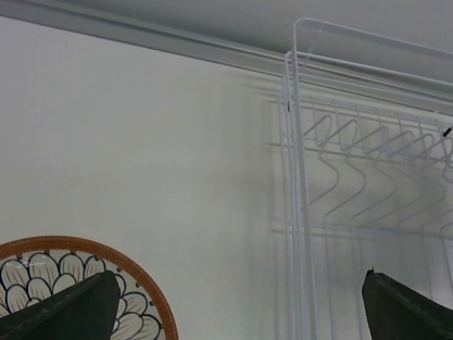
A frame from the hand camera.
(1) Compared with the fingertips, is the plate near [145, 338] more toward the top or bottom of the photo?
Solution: Bottom.
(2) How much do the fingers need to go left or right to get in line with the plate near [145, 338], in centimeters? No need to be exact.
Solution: Left 9 centimeters.
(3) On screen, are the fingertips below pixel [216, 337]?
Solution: No.
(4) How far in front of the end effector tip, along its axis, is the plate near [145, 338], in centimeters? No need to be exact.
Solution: Approx. 8 centimeters.
